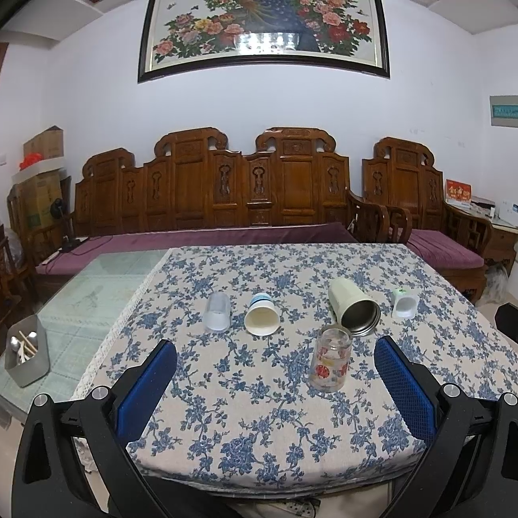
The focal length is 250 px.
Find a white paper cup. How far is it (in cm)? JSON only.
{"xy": [261, 314], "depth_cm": 48.7}
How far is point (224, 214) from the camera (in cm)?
153.8
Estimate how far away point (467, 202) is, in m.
1.496
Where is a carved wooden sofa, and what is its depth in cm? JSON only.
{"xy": [236, 191], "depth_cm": 151.2}
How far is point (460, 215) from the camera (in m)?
1.321
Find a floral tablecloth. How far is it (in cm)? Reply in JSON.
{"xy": [277, 418], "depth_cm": 32.4}
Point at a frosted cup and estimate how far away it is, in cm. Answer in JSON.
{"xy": [217, 311], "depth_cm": 49.3}
